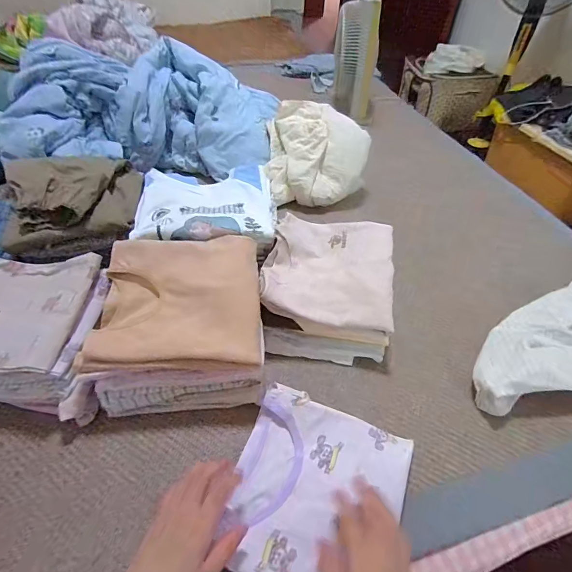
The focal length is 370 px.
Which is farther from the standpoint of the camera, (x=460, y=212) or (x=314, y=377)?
(x=460, y=212)

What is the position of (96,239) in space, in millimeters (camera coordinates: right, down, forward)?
(-365, -92, 717)

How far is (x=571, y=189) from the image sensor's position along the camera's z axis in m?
1.60

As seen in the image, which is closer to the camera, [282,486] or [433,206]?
[282,486]

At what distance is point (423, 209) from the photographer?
1021 mm

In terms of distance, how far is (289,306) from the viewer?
0.59 metres

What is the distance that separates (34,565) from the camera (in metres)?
0.44

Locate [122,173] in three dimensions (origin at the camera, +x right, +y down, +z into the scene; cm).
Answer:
(-37.1, -25.9, 83.5)

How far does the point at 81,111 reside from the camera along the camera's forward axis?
37.27 inches

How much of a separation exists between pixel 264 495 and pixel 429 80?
9.062 ft

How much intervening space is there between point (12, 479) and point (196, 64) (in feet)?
3.27

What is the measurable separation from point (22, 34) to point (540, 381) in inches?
96.21

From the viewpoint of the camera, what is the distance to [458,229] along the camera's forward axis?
0.99 metres

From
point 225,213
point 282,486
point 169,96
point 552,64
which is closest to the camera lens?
point 282,486

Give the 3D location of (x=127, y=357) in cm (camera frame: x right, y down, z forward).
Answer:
(-21.2, 9.5, 50.7)

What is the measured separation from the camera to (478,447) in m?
0.53

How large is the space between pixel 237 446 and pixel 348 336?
236mm

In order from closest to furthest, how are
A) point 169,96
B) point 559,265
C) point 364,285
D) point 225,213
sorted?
point 364,285
point 225,213
point 559,265
point 169,96

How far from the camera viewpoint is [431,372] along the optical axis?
60.6cm

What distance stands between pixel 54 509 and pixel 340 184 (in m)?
0.80

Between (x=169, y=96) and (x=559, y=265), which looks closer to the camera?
(x=559, y=265)

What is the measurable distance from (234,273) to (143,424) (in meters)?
0.26

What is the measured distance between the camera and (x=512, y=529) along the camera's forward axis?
47.0 centimetres
